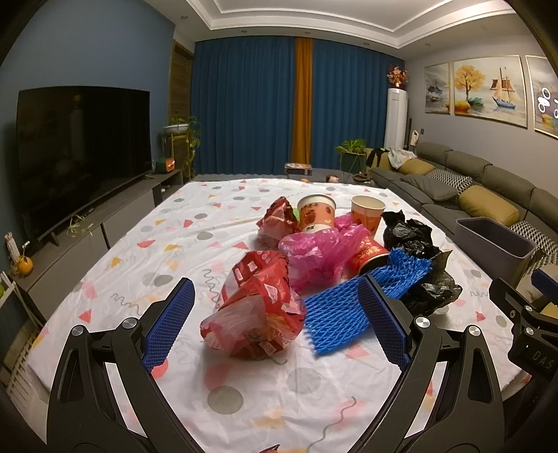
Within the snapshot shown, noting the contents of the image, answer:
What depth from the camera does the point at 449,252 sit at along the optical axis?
219 millimetres

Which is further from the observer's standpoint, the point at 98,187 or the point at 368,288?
the point at 98,187

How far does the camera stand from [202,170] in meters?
3.396

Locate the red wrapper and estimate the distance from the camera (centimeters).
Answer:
[256,310], 16.2 centimeters

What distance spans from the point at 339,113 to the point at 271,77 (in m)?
1.238

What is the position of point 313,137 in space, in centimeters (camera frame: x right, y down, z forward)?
(58.5, -136.9, 322.1)

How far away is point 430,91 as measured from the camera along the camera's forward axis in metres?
2.088

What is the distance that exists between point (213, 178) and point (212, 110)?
113.3cm

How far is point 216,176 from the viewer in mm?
3322

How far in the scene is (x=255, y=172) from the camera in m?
3.433

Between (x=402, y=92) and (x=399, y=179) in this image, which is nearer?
(x=399, y=179)

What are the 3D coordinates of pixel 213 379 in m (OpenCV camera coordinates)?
(-0.061, 0.152, 0.156)

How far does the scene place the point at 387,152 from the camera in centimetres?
265.9

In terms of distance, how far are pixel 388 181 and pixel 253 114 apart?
224.2 centimetres

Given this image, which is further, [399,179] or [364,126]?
[364,126]

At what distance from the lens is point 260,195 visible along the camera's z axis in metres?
0.627

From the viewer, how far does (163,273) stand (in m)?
0.292

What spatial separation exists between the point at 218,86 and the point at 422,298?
3.629 meters
